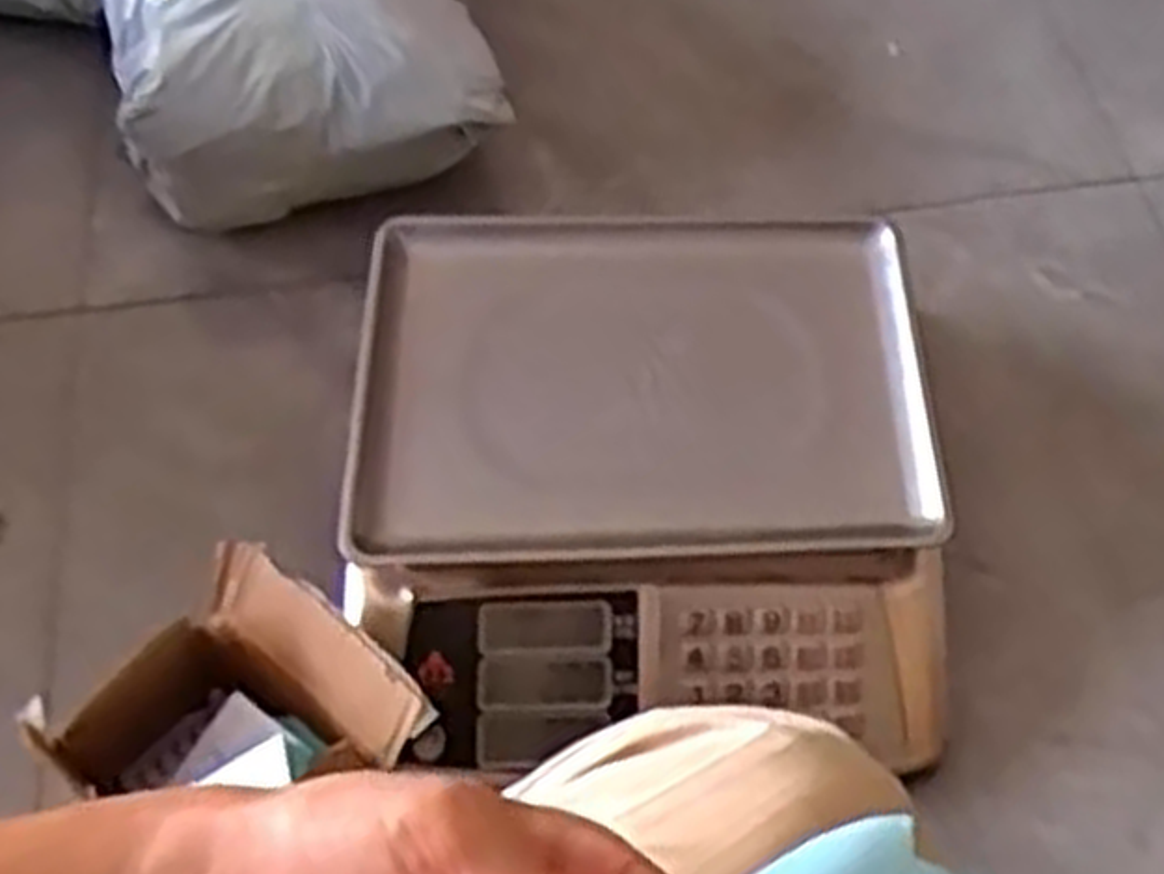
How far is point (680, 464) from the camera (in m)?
0.828
